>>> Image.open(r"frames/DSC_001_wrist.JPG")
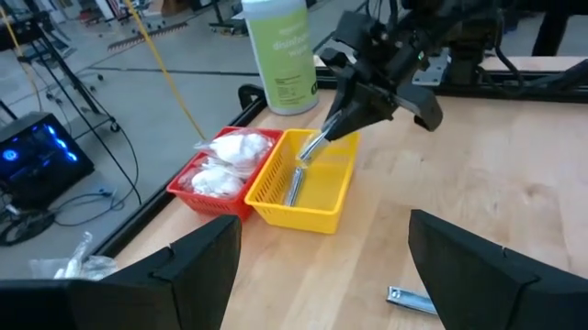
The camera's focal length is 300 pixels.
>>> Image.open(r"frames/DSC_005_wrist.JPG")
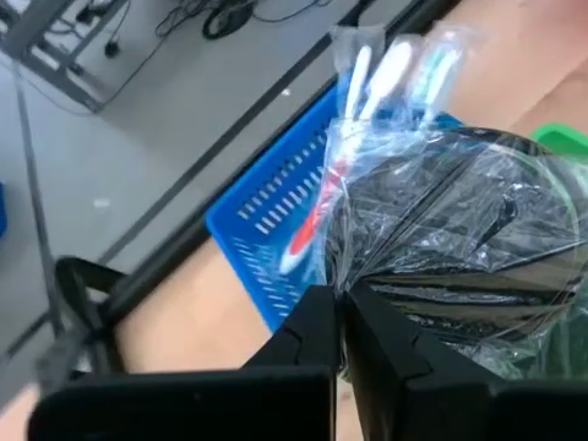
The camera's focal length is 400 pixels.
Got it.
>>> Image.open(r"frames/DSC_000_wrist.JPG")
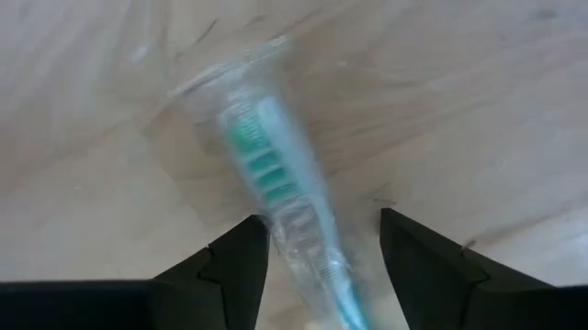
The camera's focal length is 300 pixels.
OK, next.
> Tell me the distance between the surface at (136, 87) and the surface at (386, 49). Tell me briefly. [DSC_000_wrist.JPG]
About 8 cm, straight-line.
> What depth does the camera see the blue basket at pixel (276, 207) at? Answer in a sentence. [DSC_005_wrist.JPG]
It's about 30 cm away.
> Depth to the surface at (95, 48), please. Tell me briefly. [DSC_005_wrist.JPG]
Roughly 277 cm from the viewpoint.
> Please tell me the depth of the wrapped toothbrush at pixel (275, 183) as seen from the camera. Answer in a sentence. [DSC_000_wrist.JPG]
I'd say 11 cm.
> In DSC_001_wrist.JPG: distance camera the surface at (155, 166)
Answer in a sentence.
The surface at (155, 166) sits about 213 cm away.
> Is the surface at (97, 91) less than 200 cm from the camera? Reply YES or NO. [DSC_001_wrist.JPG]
NO
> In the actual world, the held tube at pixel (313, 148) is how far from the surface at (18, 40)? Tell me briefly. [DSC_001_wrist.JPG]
Approximately 275 cm.
